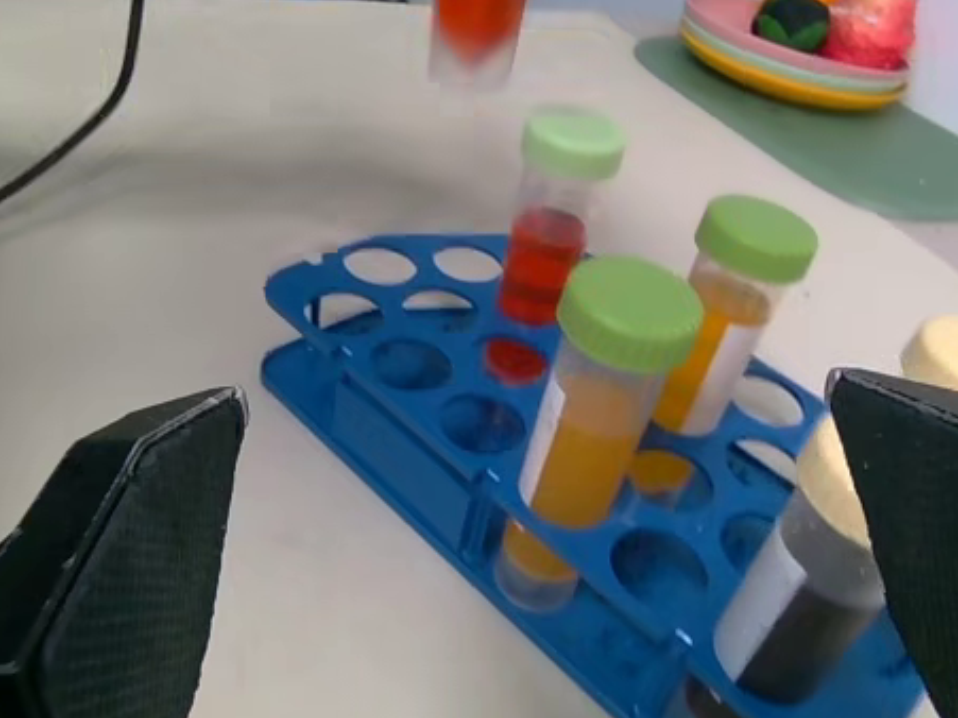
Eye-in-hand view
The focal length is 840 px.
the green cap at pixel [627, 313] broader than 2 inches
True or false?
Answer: false
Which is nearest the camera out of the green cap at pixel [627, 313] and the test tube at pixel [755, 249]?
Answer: green cap
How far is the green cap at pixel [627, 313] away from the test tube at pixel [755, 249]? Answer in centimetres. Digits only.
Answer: 6.3
